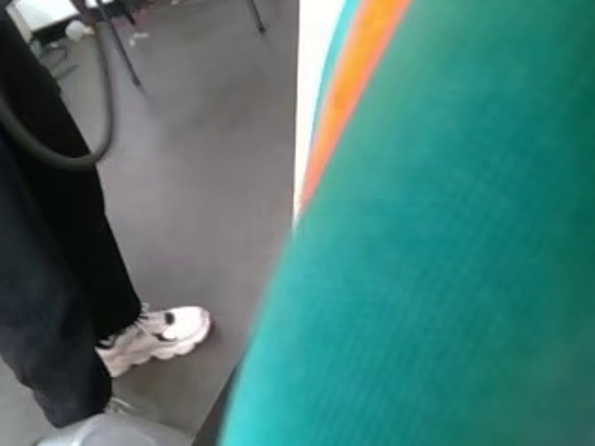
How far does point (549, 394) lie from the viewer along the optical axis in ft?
0.162

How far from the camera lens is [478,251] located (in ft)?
0.158

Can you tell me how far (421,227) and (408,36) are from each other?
0.047 feet

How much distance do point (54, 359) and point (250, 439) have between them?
1.043 m

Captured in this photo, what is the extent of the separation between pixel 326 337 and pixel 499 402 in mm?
12

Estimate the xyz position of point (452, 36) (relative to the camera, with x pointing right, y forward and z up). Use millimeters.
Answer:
(11, 51, 13)

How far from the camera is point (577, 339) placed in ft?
0.160

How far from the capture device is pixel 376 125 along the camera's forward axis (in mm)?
54

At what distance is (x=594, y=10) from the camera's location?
1.78 inches

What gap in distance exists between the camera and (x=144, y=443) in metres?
0.404

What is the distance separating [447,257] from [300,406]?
1.5cm

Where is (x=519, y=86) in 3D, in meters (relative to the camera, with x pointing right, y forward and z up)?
(0.014, 0.047, 0.009)

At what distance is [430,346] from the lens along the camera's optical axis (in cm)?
4.9

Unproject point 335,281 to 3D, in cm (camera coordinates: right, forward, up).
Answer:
(0.3, 5.1, -0.4)

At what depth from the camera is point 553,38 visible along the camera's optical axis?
0.046 meters

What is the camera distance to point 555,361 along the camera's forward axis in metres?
0.049

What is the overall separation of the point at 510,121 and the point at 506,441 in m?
0.022
